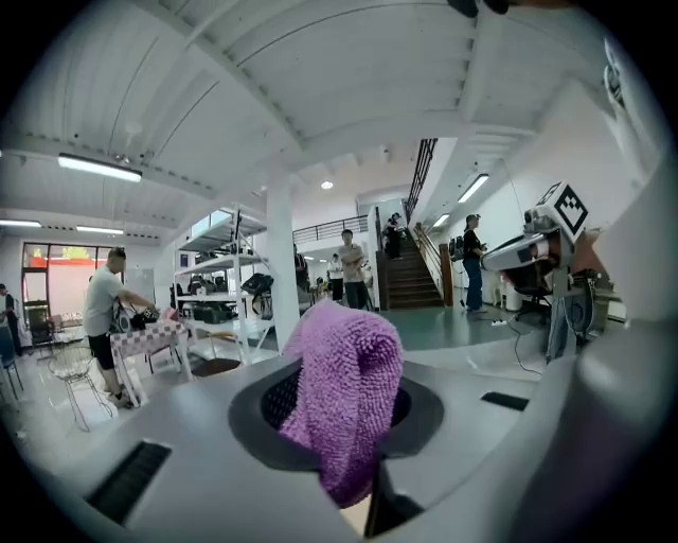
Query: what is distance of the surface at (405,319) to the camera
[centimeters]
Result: 251.1 cm from the camera.
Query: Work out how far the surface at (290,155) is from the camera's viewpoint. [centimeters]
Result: 178.4 cm, roughly.
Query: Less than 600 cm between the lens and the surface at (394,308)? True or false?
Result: true
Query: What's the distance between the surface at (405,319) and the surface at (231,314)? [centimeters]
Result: My estimate is 277.9 cm.
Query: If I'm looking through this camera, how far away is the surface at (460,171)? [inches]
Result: Looks like 92.2 in.
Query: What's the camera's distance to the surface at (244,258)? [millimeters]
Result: 1620 mm or so.
